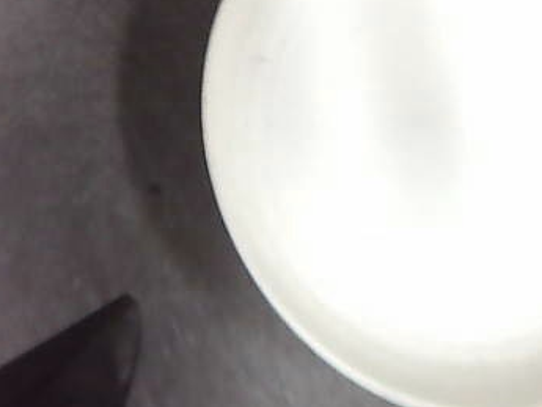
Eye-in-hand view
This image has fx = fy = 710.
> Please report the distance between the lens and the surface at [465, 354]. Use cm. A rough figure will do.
about 25 cm
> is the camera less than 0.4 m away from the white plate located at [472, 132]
yes
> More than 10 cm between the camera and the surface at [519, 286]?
yes
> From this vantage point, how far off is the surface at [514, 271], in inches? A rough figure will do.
about 10 in
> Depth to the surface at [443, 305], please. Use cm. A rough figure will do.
about 25 cm
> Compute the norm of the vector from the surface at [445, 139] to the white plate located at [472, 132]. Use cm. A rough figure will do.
about 1 cm
